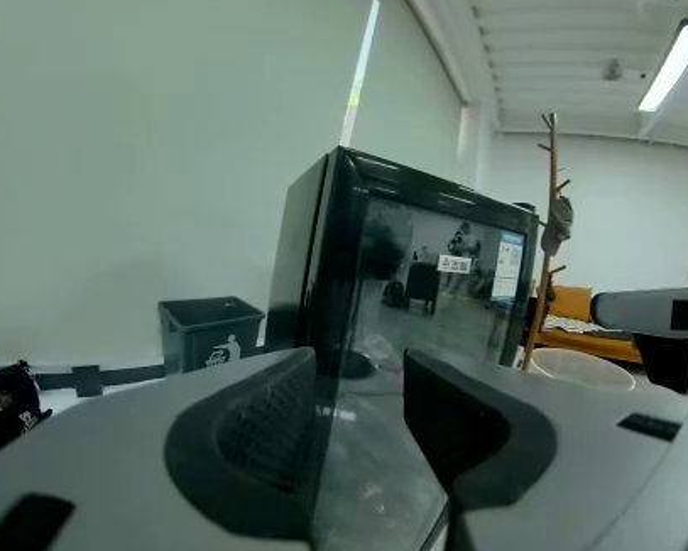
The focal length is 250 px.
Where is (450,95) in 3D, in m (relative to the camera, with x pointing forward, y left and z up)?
(1.863, -0.988, 1.641)

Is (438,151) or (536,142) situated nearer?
(438,151)

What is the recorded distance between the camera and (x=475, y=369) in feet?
0.26

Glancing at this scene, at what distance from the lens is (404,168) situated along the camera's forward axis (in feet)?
0.85

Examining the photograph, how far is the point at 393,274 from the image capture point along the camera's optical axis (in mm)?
290

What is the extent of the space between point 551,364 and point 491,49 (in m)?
2.72

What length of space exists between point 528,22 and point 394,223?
2.53 metres

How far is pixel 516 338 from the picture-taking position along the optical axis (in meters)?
0.41

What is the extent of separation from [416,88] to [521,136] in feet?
7.96

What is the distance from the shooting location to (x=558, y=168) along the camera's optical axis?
2462 mm

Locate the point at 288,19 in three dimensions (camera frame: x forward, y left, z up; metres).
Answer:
(0.620, 0.221, 0.891)

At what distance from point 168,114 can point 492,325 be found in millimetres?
867

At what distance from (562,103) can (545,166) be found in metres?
0.84

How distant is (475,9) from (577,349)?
3.26 metres

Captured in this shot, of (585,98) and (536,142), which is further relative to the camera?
(536,142)

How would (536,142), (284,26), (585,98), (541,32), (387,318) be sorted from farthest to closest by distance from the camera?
(536,142) → (585,98) → (541,32) → (284,26) → (387,318)

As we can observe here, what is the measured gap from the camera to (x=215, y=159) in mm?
660

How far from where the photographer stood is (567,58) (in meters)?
1.29

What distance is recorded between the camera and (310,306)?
26.6 centimetres

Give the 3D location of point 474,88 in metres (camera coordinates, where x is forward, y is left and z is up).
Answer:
(1.943, -1.322, 1.848)

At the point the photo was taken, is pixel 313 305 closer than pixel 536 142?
Yes

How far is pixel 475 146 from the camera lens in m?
2.21

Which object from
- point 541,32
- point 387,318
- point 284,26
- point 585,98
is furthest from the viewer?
point 585,98
